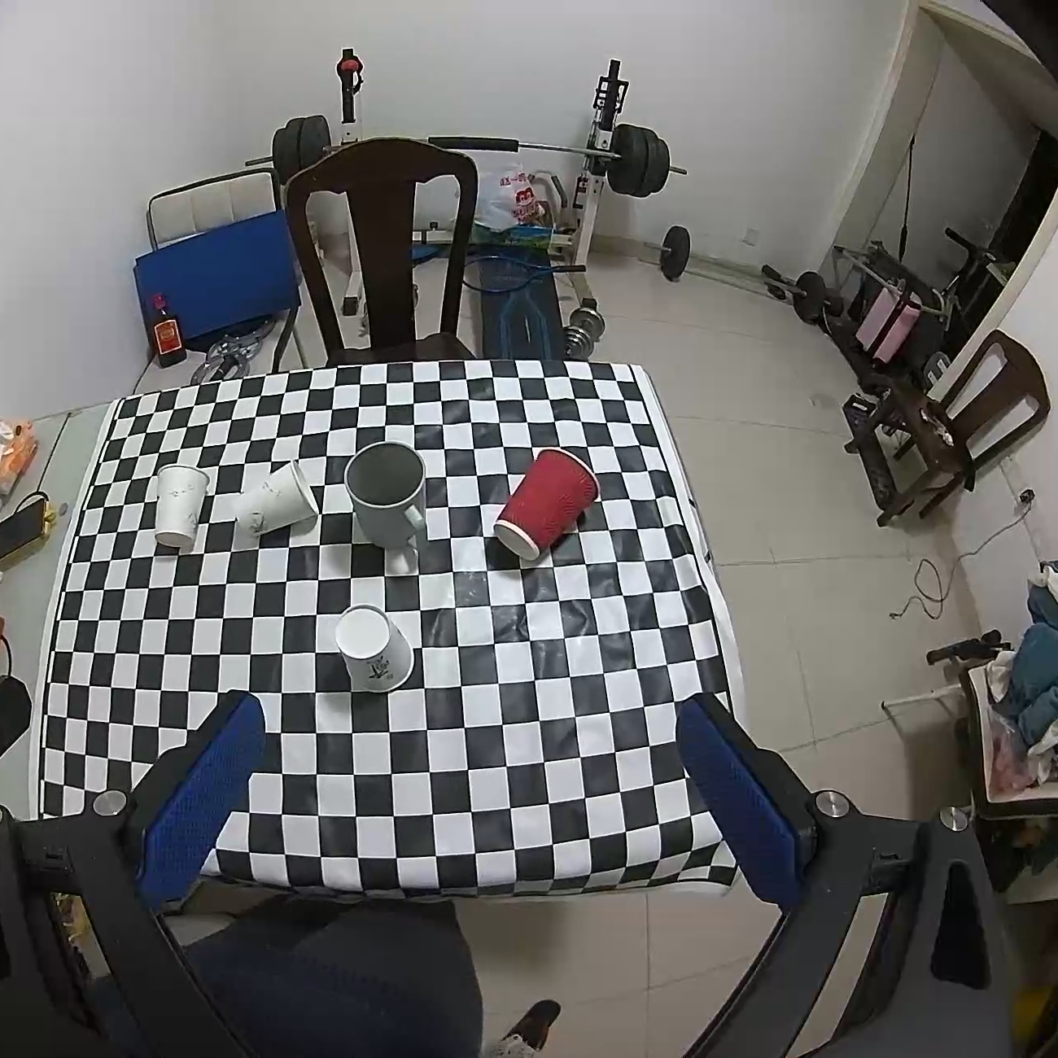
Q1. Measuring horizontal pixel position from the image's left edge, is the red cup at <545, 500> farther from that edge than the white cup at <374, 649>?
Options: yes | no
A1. yes

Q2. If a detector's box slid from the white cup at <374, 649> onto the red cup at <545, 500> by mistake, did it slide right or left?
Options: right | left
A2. right

